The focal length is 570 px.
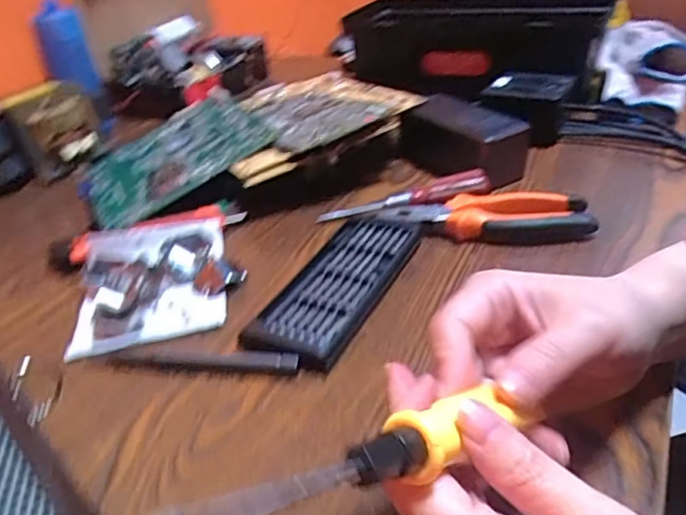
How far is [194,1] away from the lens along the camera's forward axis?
0.889 m

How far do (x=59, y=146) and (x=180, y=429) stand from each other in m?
0.407

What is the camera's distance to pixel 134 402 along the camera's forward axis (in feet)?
1.058

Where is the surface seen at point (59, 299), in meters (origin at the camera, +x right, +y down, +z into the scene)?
(-0.211, 0.032, 0.418)

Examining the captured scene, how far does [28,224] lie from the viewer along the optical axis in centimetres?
55.7

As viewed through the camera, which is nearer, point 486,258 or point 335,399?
point 335,399

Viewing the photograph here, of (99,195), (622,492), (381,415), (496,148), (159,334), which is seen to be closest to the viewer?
(622,492)

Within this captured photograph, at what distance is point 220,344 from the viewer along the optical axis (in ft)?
1.172

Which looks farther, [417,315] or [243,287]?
[243,287]

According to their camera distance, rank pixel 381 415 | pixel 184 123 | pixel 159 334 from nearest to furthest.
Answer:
pixel 381 415 → pixel 159 334 → pixel 184 123

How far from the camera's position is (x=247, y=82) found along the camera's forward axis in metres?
0.744

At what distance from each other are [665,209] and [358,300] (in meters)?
0.261

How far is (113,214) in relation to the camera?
1.684 ft

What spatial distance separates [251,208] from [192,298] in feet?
0.370

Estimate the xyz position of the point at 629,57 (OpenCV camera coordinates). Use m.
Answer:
(0.293, -0.204, 0.600)

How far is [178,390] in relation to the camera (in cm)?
32.9

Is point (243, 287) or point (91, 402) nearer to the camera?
point (91, 402)

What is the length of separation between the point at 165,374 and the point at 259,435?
0.262 ft

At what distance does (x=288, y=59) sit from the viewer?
0.849 meters

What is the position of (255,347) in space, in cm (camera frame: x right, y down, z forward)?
(-5.3, 5.5, 33.9)

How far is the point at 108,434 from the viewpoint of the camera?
0.305 m

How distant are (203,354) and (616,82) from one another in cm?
48.4

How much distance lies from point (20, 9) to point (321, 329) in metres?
1.117
